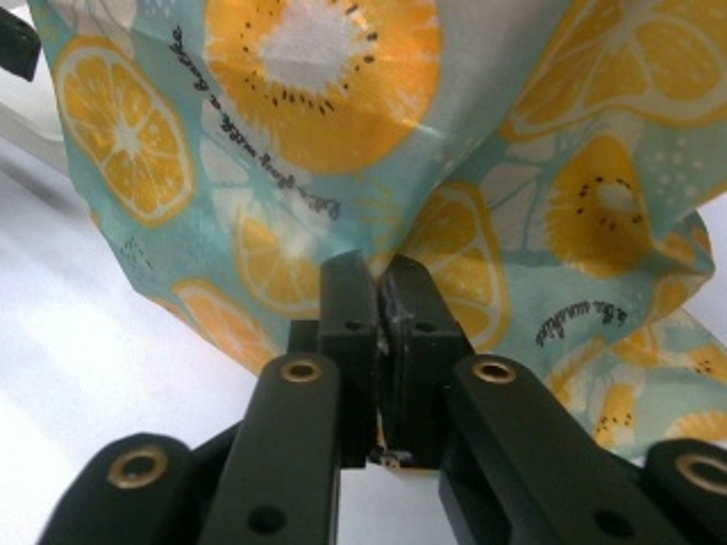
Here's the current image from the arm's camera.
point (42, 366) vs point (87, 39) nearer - Point (87, 39)
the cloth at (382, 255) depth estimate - 0.101 metres
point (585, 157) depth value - 0.137 metres
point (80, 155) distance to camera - 0.160 metres
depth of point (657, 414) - 0.186 metres
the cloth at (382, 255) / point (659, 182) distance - 0.088 metres
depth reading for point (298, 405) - 0.064 metres
